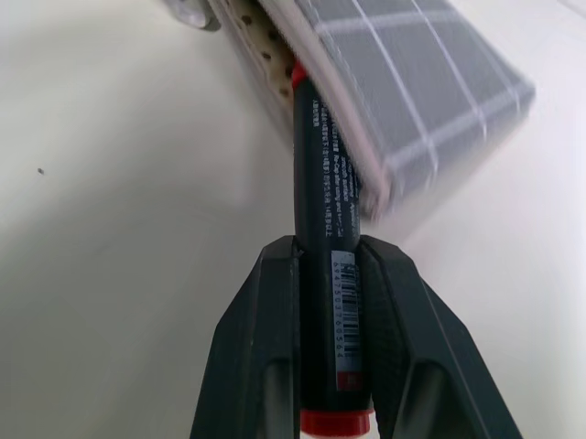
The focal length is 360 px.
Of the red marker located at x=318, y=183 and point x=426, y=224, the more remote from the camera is point x=426, y=224.
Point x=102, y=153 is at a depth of 12.5 centimetres.
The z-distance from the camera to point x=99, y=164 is 12.3 centimetres.
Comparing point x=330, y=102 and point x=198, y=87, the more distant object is point x=198, y=87.
